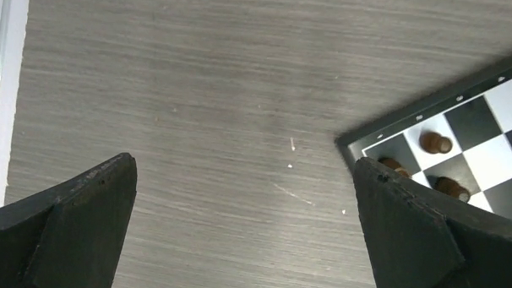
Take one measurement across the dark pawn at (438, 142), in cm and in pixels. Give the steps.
True size ≈ 2.1 cm
Edges: (420, 142), (451, 142)
Size in pixels = 451 - 420 = 31 px
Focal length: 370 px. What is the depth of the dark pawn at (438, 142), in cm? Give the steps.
Distance = focal length · true size / size in pixels = 370 · 2.1 / 31 = 25.1 cm
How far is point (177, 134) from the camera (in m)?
0.303
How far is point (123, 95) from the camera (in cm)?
30.7
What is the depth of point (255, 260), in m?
0.298
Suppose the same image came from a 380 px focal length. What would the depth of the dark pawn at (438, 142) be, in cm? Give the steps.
Distance = focal length · true size / size in pixels = 380 · 2.1 / 31 = 25.7 cm
